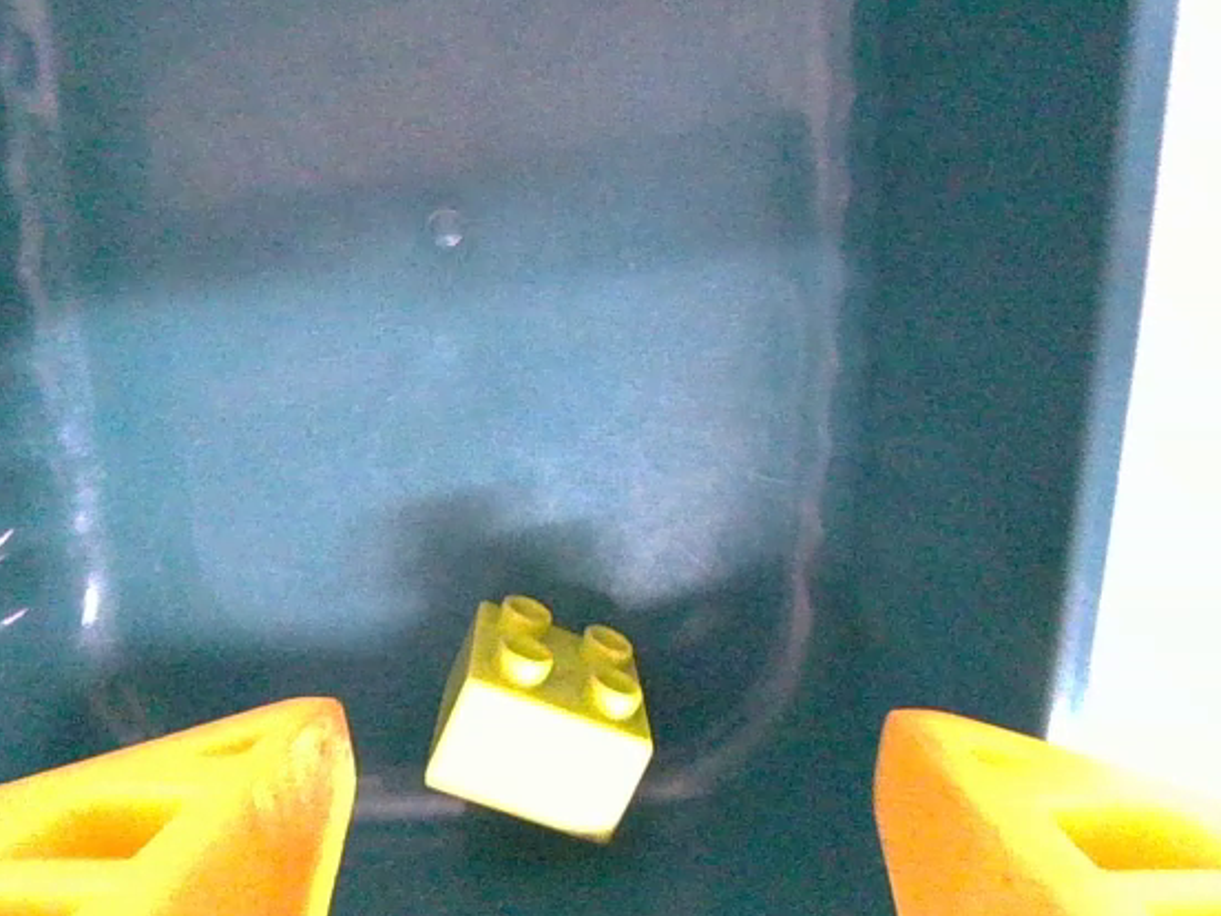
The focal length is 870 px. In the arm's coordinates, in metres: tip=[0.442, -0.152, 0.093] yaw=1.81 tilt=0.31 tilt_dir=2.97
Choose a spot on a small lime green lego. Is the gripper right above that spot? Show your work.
Small lime green lego: pixel (540, 717)
Spot straight below the gripper: (567, 548)
Offset right in the picture ≈ -0.006 m
Offset up in the picture ≈ -0.018 m
Picture right, in the arm's axes = (cos(yaw), sin(yaw)) = (cos(1.81), sin(1.81)) = (-0.237, 0.972)
Picture up, in the arm's axes = (-sin(yaw), cos(yaw)) = (-0.972, -0.237)
Move = offset right * picture right + offset up * picture up = -0.006 * (-0.237, 0.972) + (-0.018) * (-0.972, -0.237) = (0.019, -0.002) m
Goal = tip + move = (0.442, -0.152) + (0.019, -0.002) = (0.461, -0.154) m
Length of the move = sqrt(0.019^2 + (-0.002)^2) = 0.019 m
Lined up (within 0.02 m)? 0.019 < 0.02, so yes
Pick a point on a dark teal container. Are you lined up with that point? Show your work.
Dark teal container: pixel (978, 335)
Spot straight below the gripper: (567, 548)
Offset right in the picture ≈ 0.054 m
Offset up in the picture ≈ 0.043 m
Picture right, in the arm's axes = (cos(yaw), sin(yaw)) = (cos(1.81), sin(1.81)) = (-0.237, 0.972)
Picture up, in the arm's axes = (-sin(yaw), cos(yaw)) = (-0.972, -0.237)
Move = offset right * picture right + offset up * picture up = 0.054 * (-0.237, 0.972) + 0.043 * (-0.972, -0.237) = (-0.055, 0.042) m
Goal = tip + move = (0.442, -0.152) + (-0.055, 0.042) = (0.387, -0.110) m
Length of the move = sqrt((-0.055)^2 + 0.042^2) = 0.069 m
Lined up (within 0.02 m)? 0.069 >= 0.02, so no
